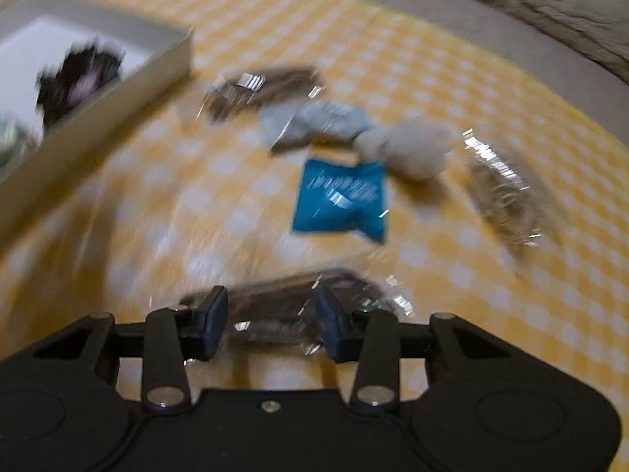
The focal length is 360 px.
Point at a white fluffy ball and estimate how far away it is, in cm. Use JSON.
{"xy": [406, 150], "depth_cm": 24.8}
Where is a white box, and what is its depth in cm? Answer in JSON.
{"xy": [165, 63], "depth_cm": 30.5}
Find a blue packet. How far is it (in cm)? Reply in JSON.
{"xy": [338, 198], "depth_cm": 24.4}
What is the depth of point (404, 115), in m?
0.33
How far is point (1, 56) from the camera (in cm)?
34.2
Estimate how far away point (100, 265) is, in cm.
21.8
